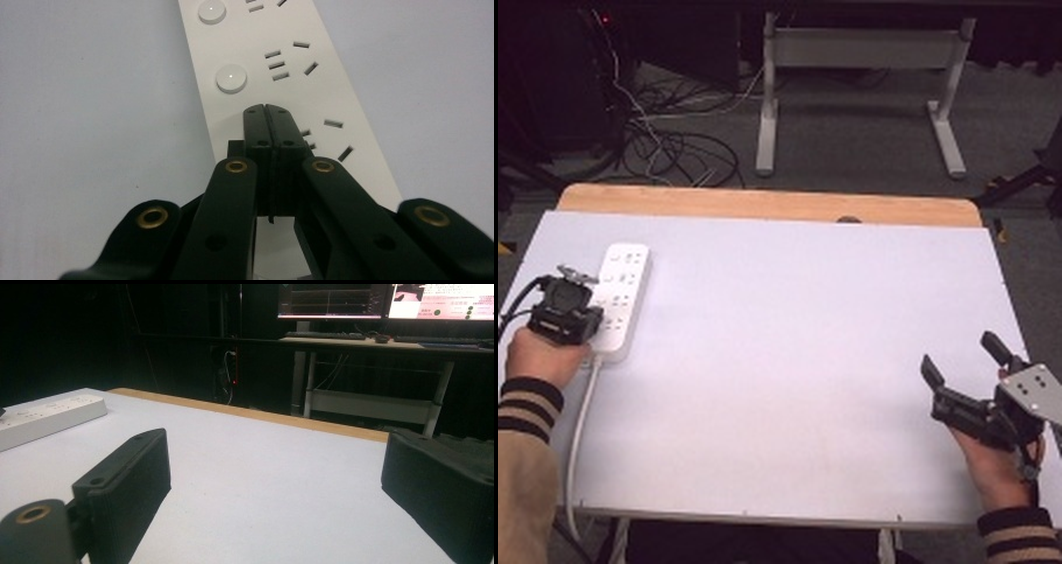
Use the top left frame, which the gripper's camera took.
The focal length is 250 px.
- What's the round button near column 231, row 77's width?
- 0.015 meters.
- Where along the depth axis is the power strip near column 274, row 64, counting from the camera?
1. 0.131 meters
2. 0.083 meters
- 1. 0.131 meters
